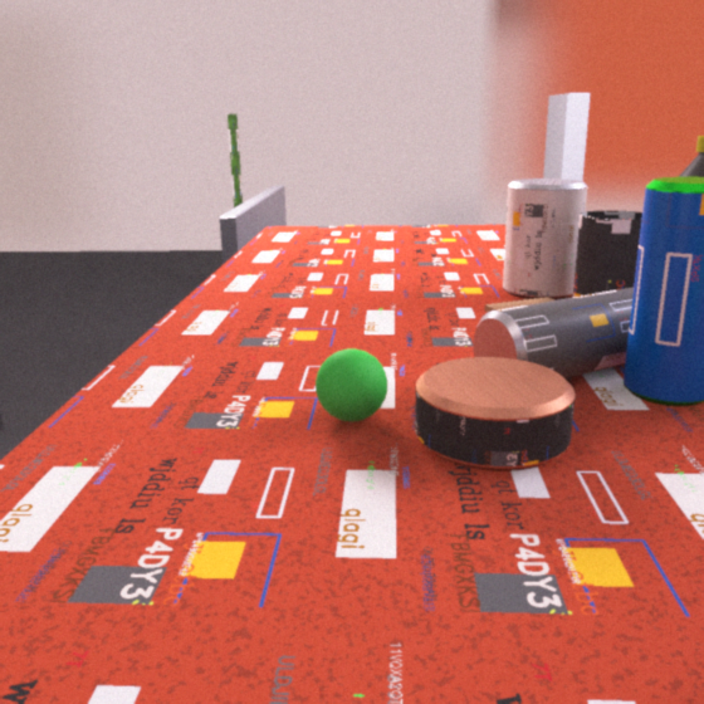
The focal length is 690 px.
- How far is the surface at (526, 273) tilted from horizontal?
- About 90°.
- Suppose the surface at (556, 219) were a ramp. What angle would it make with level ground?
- About 90°.
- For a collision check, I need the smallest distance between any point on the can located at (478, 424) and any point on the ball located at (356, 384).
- About 2.0 cm.
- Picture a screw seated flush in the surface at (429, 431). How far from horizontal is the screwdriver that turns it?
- About 0°.
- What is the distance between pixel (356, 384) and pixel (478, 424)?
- About 7.8 cm.
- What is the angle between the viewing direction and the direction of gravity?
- About 71°.
